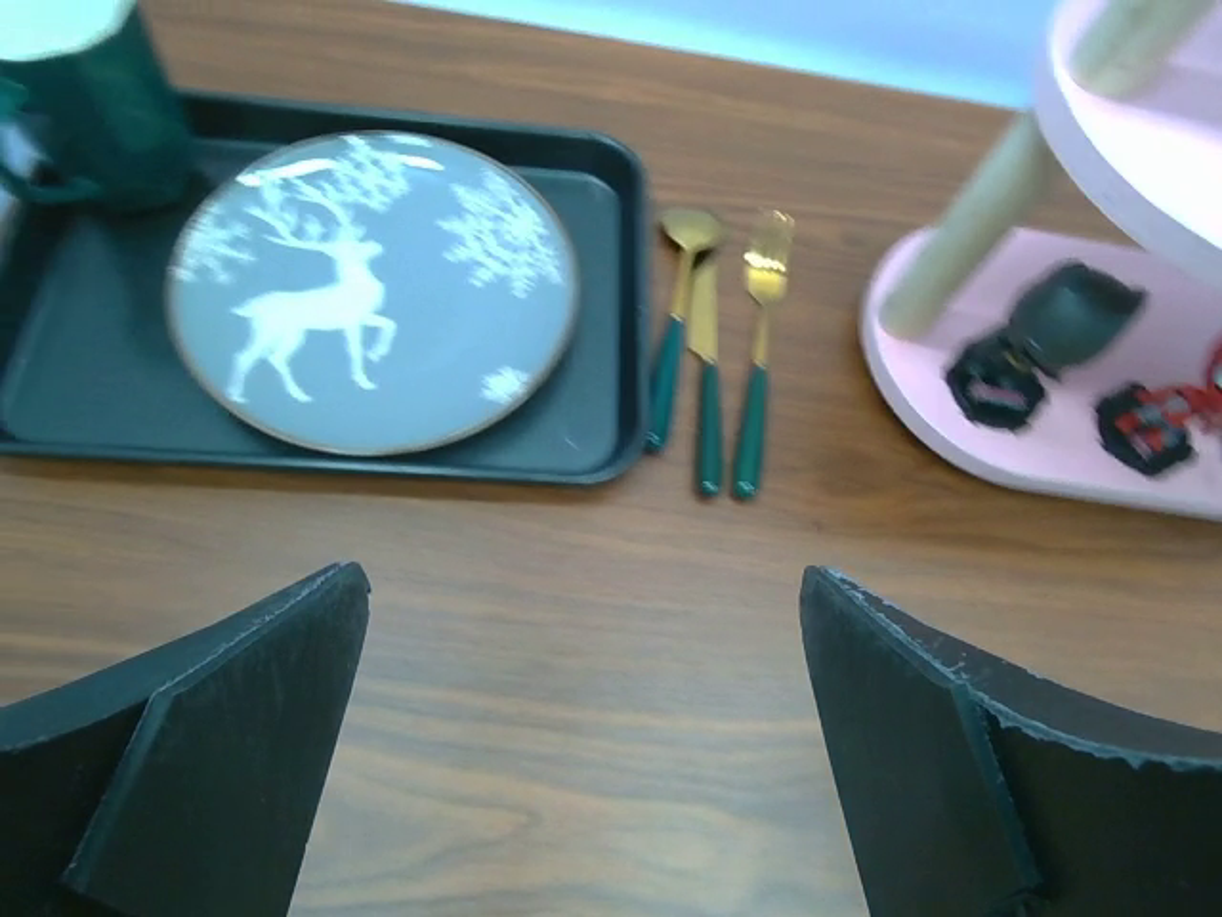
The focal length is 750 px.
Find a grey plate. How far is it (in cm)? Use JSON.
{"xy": [371, 297], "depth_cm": 41.4}
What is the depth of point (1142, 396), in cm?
40.8
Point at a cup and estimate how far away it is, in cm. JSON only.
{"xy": [86, 90], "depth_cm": 34.5}
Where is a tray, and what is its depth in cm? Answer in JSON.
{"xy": [96, 383], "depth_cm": 38.1}
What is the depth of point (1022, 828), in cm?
7.0
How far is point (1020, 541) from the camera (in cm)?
41.3
